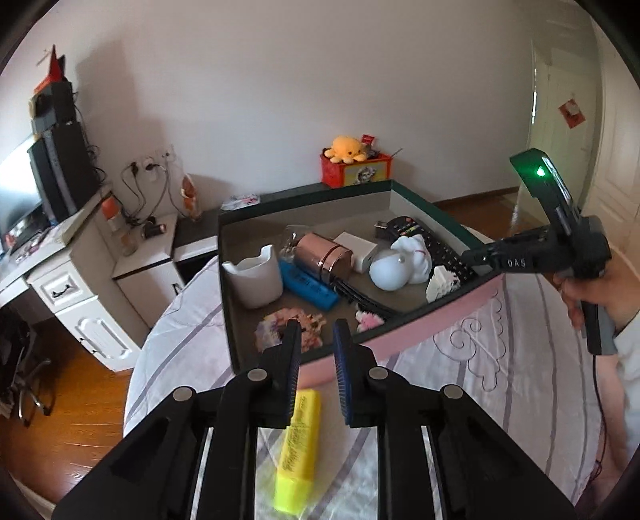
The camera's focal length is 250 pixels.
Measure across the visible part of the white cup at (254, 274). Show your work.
True span ≈ 5.5 cm
Edges: (248, 257), (267, 305)
Span in the image = sqrt((267 - 248)^2 + (305 - 257)^2) = 52 px
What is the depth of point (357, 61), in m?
0.962
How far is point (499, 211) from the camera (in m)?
1.883
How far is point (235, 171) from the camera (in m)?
1.115
